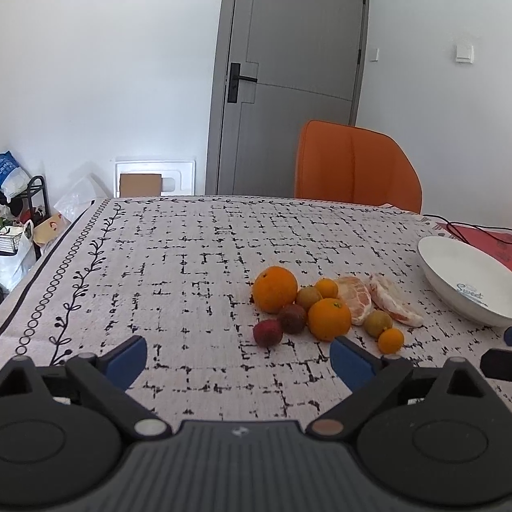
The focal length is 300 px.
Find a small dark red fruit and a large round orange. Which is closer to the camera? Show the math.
Small dark red fruit: pixel (268, 334), depth: about 23.1 cm
Large round orange: pixel (275, 288), depth: about 26.1 cm
Depths: 23.1 < 26.1
Answer: small dark red fruit
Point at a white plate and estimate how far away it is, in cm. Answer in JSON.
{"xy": [466, 277], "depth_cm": 36.2}
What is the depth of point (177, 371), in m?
0.21
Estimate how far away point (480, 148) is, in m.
0.79
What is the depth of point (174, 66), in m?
1.33
